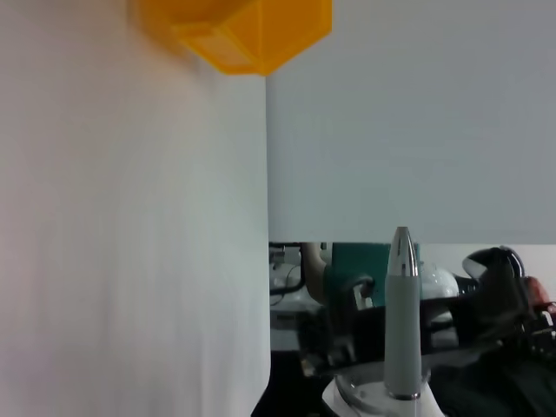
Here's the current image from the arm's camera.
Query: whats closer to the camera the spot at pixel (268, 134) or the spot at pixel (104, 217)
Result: the spot at pixel (104, 217)
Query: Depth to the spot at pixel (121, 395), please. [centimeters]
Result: about 33.5 centimetres
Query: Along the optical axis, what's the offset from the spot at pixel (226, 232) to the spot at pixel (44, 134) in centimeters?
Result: about -30.1 centimetres
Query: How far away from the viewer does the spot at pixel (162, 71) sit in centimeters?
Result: about 40.4 centimetres
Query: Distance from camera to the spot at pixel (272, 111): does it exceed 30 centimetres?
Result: yes
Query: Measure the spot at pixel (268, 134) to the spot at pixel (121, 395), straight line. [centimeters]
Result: about 51.9 centimetres
